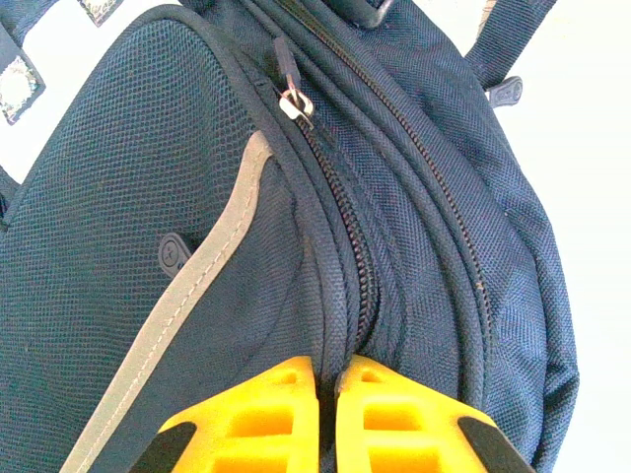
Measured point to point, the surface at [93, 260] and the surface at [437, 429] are 130 mm apart.
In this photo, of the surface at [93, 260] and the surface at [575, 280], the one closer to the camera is the surface at [93, 260].
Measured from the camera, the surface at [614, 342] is 171 mm away.
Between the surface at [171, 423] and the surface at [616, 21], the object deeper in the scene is the surface at [616, 21].
